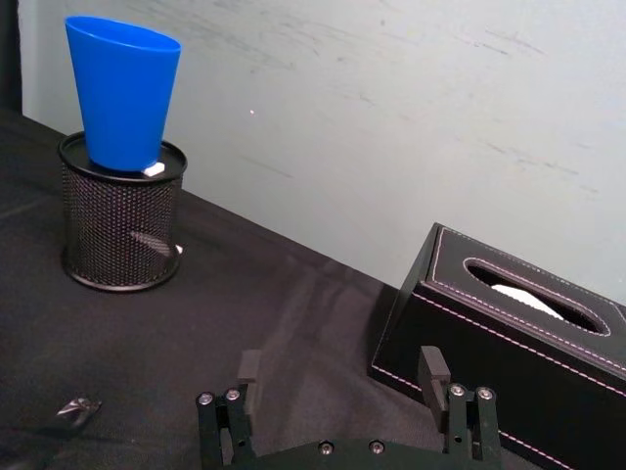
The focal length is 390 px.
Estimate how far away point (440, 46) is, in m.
0.583
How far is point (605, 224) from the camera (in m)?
0.608
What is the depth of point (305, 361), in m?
0.291
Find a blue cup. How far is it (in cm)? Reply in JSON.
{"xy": [124, 63], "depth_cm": 20.8}
